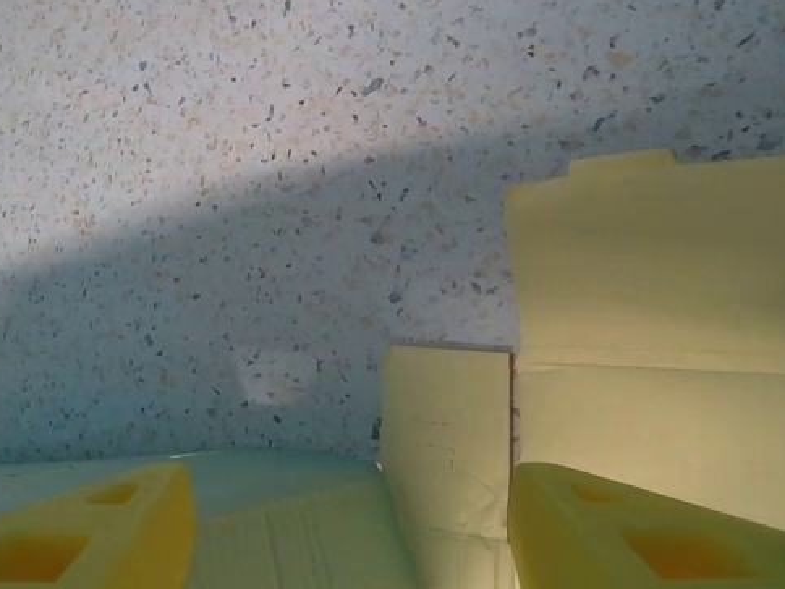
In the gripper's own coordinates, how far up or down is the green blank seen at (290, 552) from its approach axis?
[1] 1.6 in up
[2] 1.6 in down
[2]
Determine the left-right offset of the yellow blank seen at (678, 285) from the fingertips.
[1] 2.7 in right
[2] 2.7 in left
[1]
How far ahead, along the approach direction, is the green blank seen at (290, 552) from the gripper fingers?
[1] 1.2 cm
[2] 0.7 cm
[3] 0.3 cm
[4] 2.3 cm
[4]
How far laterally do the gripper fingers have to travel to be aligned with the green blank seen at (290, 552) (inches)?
0.5 in left
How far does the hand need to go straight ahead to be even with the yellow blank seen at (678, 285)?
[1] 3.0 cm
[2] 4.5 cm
[2]
